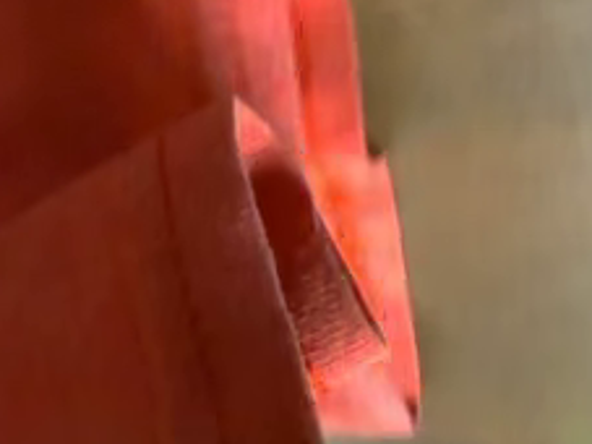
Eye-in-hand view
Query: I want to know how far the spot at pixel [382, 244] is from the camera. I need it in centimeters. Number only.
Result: 18.1
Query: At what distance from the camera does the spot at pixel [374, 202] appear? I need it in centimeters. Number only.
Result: 17.3
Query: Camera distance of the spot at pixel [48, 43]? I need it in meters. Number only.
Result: 0.143
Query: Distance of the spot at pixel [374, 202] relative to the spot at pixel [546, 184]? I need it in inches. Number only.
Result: 1.4
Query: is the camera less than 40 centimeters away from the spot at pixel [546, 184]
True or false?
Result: True.
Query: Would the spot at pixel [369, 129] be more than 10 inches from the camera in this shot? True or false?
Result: False.
